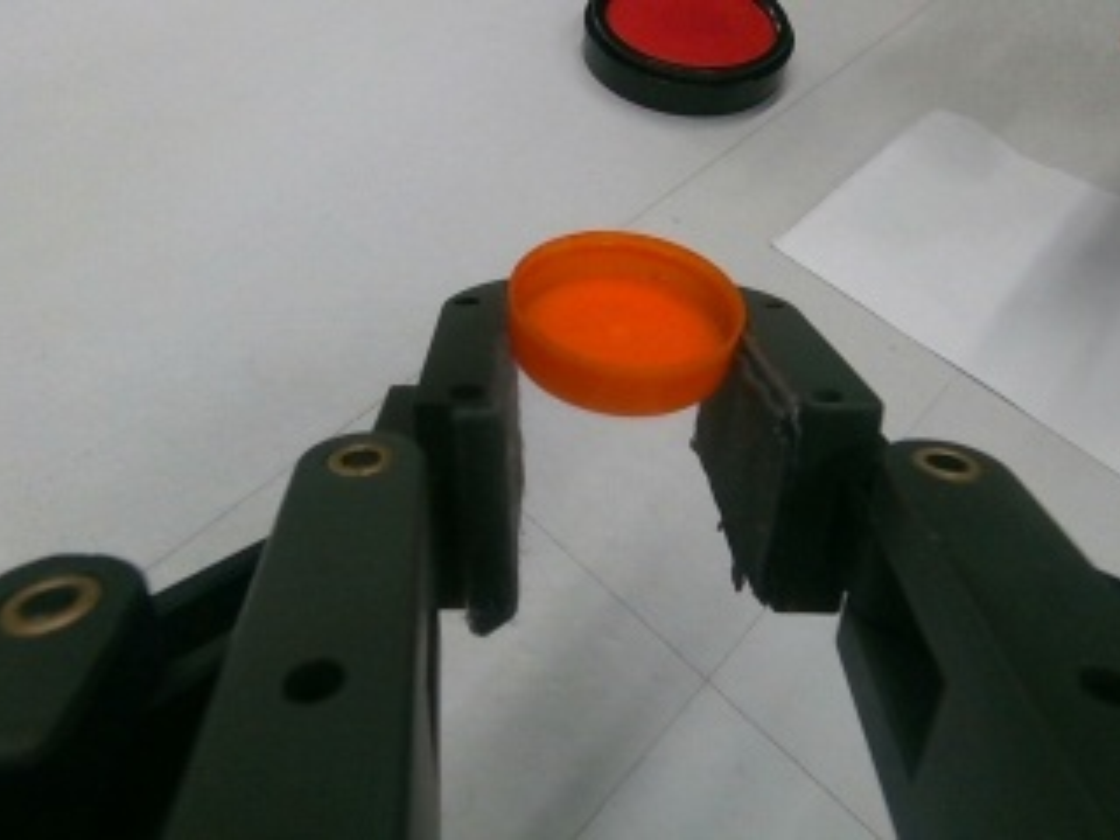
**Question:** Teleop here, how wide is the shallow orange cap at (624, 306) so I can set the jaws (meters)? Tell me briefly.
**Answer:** 0.032 m or so.

